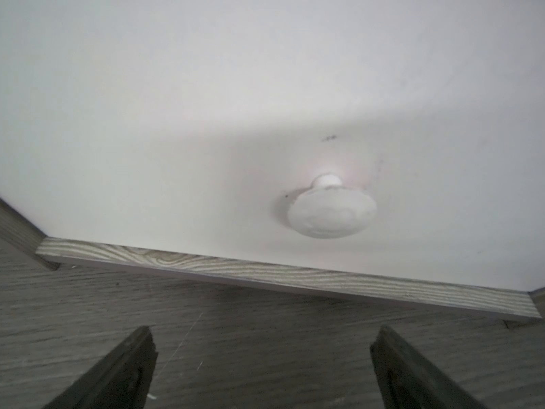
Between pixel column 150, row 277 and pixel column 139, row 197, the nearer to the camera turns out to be pixel column 139, row 197.
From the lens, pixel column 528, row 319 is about 132 mm away.
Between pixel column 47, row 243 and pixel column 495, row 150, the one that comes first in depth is pixel column 495, row 150.
